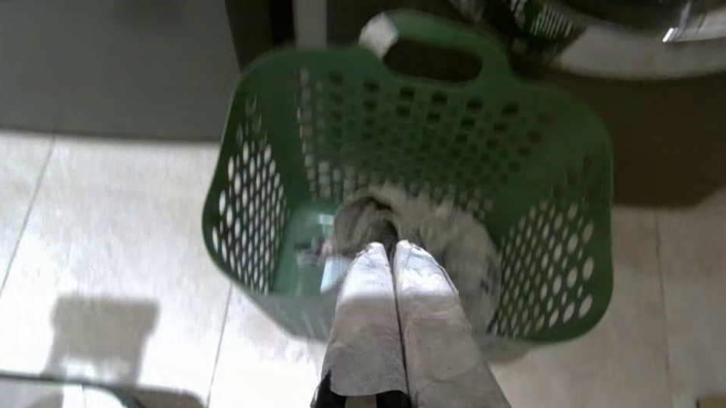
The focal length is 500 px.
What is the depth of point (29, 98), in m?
0.717
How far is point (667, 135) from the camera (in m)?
0.648
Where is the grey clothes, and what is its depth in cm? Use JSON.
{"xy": [455, 230], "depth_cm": 67.6}
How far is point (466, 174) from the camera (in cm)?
66.2
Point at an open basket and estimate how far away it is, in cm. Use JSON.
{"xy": [547, 153], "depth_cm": 57.9}
